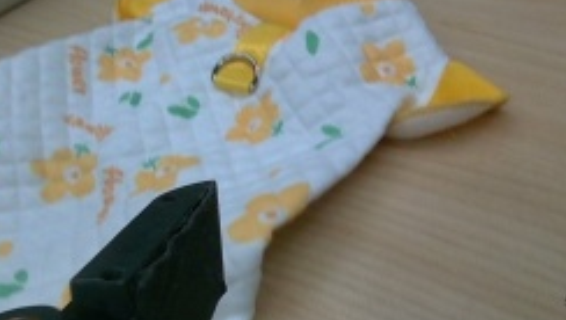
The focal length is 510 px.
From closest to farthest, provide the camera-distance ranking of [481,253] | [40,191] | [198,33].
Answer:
[481,253], [40,191], [198,33]

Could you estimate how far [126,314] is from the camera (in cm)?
6.9

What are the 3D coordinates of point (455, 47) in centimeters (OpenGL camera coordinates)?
(8.9, 5.8, -25.2)

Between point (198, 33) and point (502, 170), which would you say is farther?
point (198, 33)

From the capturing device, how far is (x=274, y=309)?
17.2 centimetres

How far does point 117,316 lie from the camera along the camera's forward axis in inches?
2.72

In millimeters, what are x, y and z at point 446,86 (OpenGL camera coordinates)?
(70, 31, -209)

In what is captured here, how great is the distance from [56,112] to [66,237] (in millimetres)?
71

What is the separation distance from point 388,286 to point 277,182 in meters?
0.056

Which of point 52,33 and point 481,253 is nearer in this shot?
point 481,253

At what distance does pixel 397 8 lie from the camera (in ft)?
0.767

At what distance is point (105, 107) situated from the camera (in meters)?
0.254

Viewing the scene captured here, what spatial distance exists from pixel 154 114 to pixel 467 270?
0.516 ft

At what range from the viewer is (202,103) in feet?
0.815

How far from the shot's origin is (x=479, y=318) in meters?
0.151

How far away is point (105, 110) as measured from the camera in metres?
0.253
